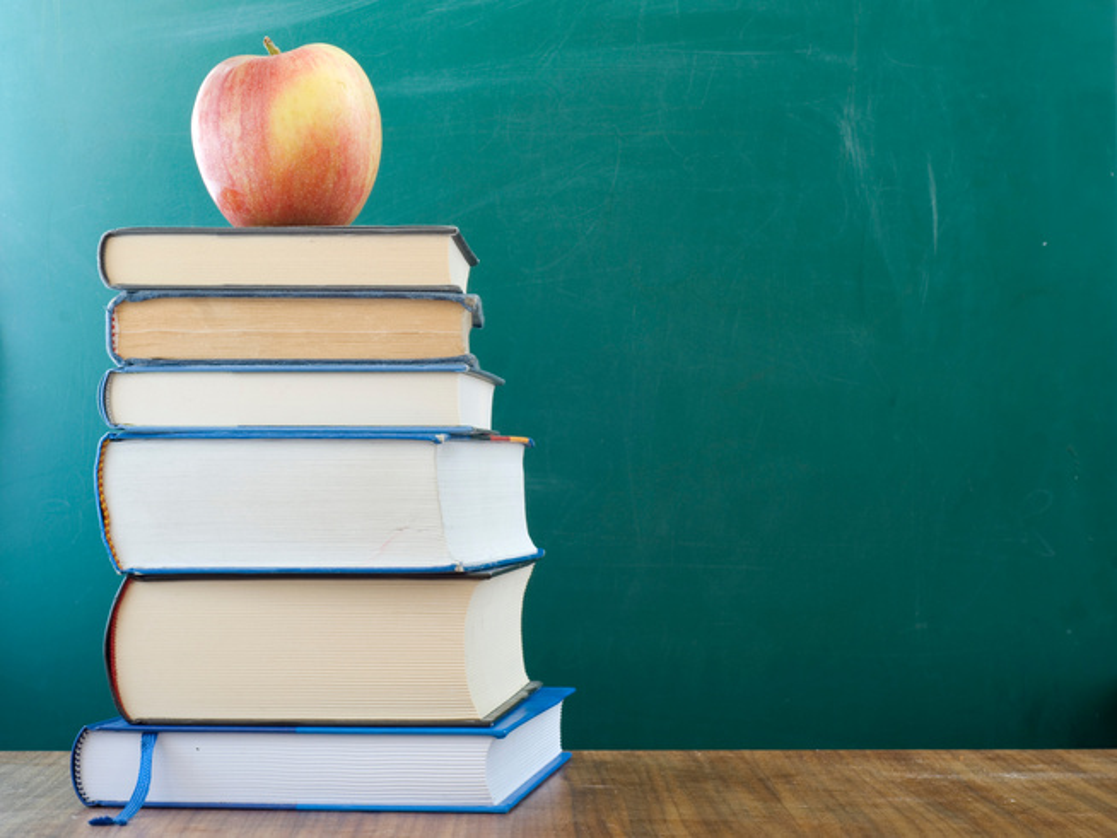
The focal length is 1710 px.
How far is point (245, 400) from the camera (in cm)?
67.1
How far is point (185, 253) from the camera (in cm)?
68.0
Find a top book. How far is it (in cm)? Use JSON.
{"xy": [286, 258], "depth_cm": 67.9}
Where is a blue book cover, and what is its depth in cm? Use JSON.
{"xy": [323, 763], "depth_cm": 65.3}
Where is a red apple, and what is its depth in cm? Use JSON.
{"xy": [287, 137], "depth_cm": 71.4}
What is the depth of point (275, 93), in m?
0.713
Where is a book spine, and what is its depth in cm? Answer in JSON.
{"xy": [113, 649], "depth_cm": 66.7}
